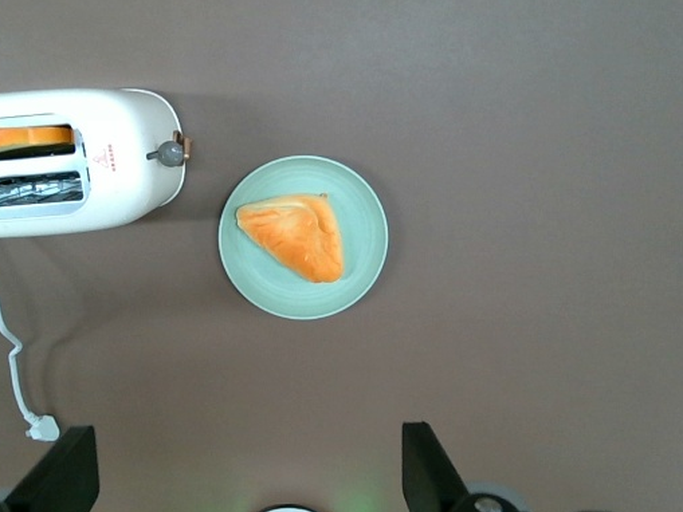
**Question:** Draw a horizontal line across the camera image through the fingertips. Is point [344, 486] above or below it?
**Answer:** below

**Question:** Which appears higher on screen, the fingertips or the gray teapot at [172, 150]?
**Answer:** the gray teapot at [172, 150]

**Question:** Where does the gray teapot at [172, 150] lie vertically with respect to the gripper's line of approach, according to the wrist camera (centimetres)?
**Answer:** up 10

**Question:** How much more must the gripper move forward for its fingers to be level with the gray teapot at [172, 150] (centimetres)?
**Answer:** 34

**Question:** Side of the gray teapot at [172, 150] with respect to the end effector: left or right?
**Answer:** left

